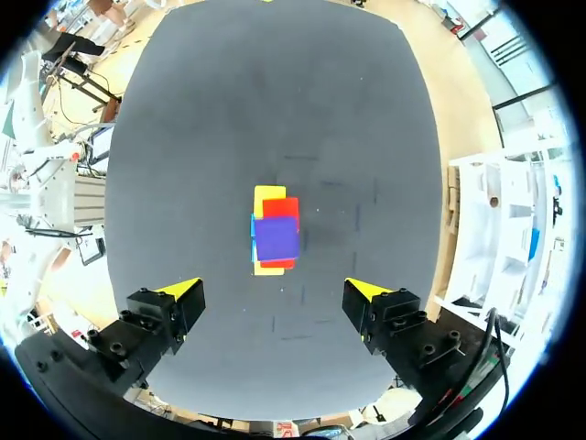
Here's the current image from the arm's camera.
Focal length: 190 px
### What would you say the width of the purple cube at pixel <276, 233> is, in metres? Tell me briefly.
The real-world width of the purple cube at pixel <276, 233> is close to 0.034 metres.

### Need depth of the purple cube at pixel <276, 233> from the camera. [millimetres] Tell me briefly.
The distance between the lens and the purple cube at pixel <276, 233> is 156 millimetres.

